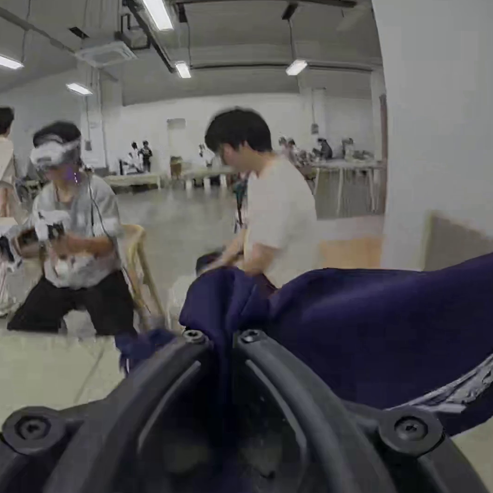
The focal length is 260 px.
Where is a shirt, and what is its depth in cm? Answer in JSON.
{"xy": [279, 198], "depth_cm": 90.0}
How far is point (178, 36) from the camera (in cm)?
736.5
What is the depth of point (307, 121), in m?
8.148
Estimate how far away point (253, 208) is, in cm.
97.2
